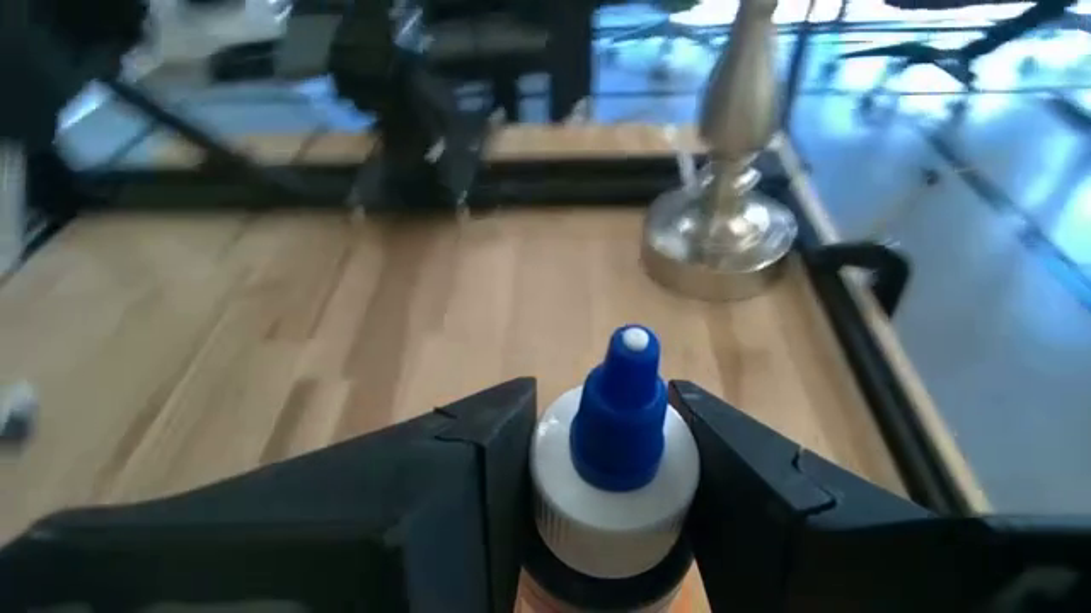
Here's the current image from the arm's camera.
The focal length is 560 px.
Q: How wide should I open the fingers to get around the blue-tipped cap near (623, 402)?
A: Probably around 12 mm.
